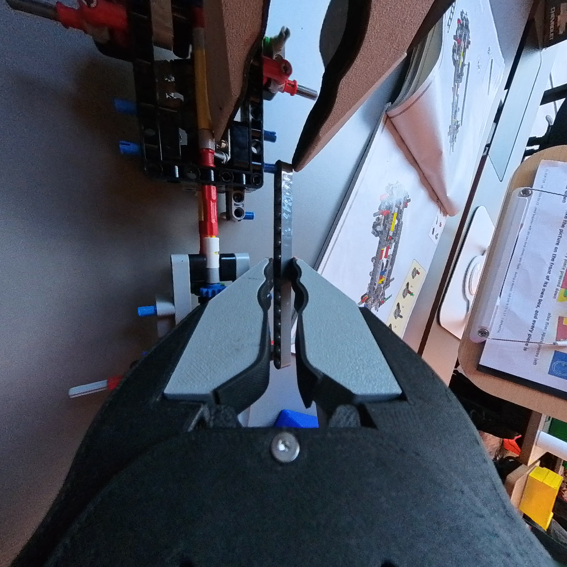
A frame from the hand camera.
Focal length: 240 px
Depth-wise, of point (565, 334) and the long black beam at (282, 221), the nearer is the long black beam at (282, 221).
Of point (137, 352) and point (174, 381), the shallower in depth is point (174, 381).
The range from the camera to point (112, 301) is 14.4 cm.
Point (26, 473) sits 13.4 cm from the camera.
